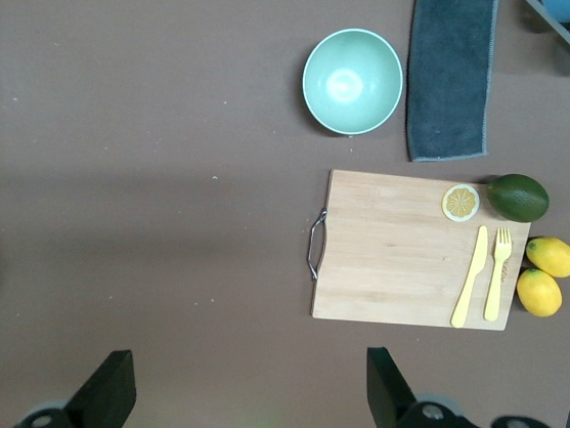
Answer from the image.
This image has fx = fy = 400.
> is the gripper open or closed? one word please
open
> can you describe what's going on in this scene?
a grey-brown surface is seen from above, with a wooden board on the right holding a fork, a knife, a cut citrus slice and a dark green fruit. two yellow fruits sit beside the board, and a bowl and a folded cloth lie above it. dark gripper fingers poke in along the bottom edge.
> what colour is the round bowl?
light mint green
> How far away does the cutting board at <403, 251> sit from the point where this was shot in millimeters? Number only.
622
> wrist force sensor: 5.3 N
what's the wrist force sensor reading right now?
the wrist force sensor reads 5.3 N.
